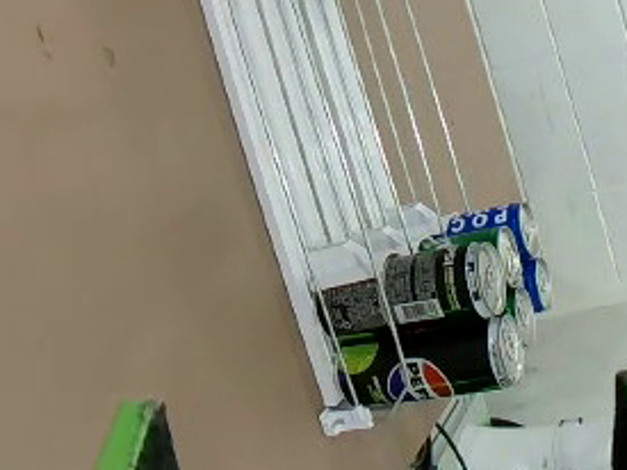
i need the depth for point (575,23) Maybe 1596 mm.
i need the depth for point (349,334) Maybe 616 mm.
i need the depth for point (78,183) Maybe 450 mm.
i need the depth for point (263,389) Maybe 569 mm.
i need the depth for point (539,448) Maybe 1134 mm.
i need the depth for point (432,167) Maybe 913 mm.
